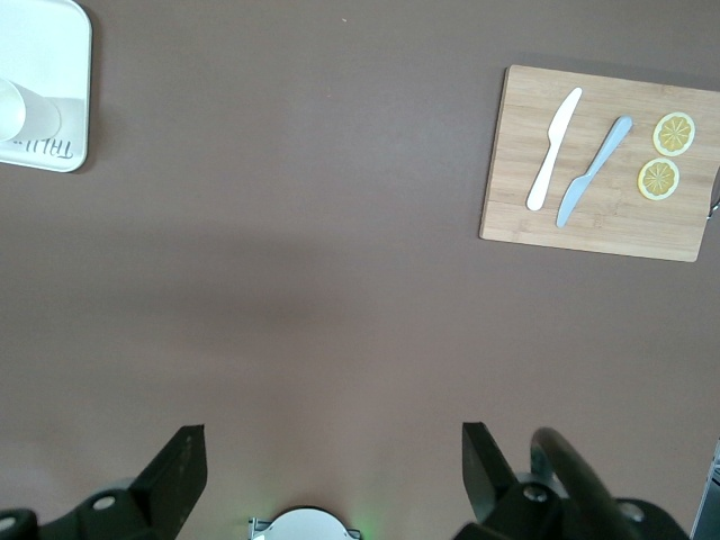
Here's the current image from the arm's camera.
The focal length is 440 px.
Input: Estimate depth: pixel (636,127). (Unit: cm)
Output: 61 centimeters.
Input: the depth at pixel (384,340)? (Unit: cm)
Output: 67 centimeters.
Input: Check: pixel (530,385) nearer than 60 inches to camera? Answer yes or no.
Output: Yes.
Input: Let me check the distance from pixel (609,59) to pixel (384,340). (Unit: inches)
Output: 20 inches.
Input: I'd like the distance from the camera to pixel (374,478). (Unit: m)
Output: 0.72 meters.
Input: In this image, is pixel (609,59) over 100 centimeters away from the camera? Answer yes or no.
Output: No.
